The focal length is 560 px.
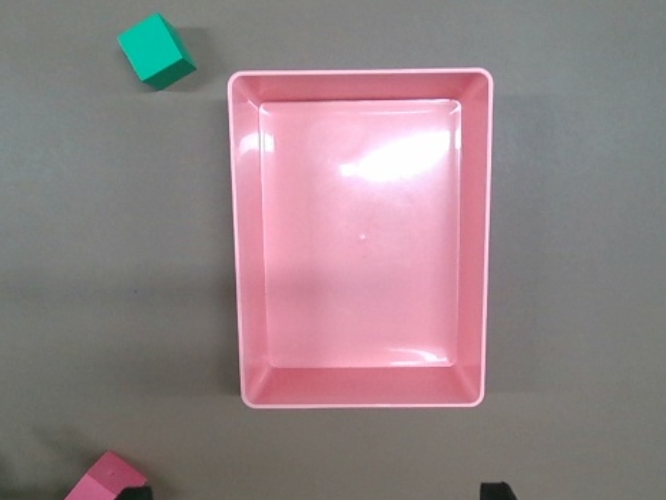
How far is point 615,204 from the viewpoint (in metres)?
0.603

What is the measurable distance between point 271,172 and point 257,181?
0.024m

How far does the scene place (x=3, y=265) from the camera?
64.5cm

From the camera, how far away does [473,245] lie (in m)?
0.561

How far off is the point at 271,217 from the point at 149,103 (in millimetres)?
178

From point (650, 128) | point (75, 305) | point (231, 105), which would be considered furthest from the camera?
point (75, 305)

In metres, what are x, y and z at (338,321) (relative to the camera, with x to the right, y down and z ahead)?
(0.007, 0.083, 0.633)

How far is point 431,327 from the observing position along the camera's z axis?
62.7cm

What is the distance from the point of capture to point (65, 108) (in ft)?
2.043

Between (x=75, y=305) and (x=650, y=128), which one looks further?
(x=75, y=305)

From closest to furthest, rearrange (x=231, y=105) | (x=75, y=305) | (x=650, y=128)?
(x=231, y=105) < (x=650, y=128) < (x=75, y=305)

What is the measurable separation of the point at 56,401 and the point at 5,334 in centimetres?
9.9

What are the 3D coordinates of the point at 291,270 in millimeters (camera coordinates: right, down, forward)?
(-47, 23, 629)

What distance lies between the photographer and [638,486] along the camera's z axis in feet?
2.082

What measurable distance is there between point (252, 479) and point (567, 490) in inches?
15.08

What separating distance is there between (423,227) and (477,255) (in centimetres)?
8.9

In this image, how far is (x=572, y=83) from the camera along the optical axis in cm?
59.3

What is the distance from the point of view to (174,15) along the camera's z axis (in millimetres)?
607

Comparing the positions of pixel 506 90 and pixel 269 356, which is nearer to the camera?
pixel 506 90

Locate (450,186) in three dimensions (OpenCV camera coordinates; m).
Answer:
(0.128, -0.068, 0.608)

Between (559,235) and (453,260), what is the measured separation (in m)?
0.121

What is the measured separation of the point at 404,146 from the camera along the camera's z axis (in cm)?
60.7
